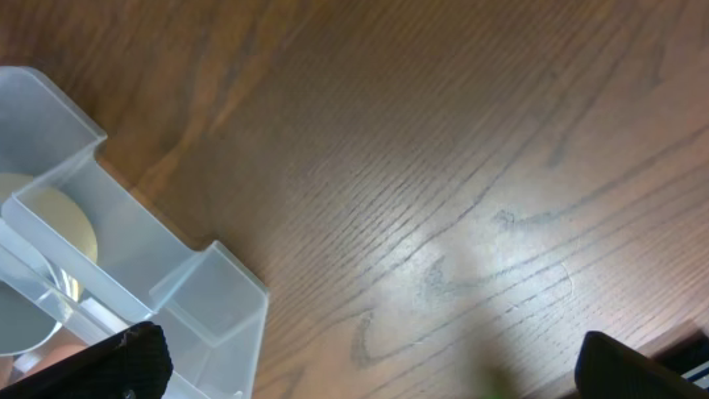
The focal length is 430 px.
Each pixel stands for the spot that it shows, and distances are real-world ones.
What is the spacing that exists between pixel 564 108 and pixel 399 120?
0.105 metres

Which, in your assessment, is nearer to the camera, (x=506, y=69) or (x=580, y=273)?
(x=506, y=69)

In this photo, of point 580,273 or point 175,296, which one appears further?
point 175,296

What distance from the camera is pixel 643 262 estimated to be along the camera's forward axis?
0.312 m

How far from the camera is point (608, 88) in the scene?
0.262m

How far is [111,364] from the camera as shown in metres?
0.077

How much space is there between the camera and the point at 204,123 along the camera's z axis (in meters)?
0.288

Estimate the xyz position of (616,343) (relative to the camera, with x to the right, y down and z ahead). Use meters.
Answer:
(0.052, 0.028, 0.082)

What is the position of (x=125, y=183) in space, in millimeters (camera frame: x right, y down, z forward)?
(-164, -11, 311)

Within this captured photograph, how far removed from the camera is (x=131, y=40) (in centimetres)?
26.9

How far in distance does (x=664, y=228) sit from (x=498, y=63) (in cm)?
17.5

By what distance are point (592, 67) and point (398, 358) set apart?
266 millimetres

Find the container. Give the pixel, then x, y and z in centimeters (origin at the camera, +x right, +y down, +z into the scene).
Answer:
(94, 235), at (-19.5, 2.7, 32.4)

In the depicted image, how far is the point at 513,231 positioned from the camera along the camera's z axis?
1.010ft

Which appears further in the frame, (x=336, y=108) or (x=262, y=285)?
(x=262, y=285)

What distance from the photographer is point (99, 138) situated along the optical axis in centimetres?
29.4

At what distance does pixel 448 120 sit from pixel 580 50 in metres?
0.088

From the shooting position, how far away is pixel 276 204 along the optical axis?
0.311 meters
